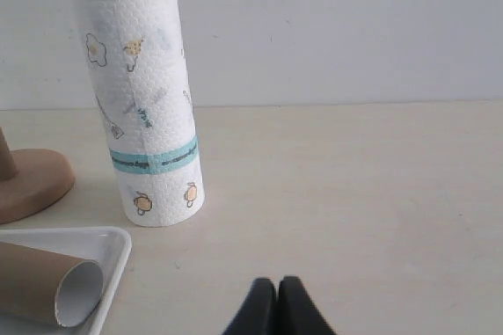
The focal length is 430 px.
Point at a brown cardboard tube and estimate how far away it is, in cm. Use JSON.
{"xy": [47, 287], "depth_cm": 30.5}
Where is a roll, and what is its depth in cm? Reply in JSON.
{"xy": [132, 37], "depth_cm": 33.3}
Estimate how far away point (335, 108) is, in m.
0.650
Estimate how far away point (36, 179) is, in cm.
47.3
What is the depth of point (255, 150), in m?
0.552
